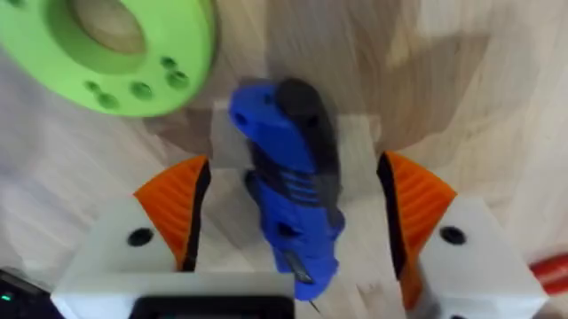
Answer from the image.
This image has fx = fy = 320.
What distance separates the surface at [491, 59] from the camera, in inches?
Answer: ~6.4 in.
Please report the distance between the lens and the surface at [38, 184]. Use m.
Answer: ~0.232 m.
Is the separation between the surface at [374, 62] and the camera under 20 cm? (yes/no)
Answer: Yes.
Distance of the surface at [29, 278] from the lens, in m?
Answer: ~0.340 m.
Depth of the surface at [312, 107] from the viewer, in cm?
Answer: ~17.7 cm.
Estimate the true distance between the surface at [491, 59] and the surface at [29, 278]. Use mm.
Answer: ~450 mm.
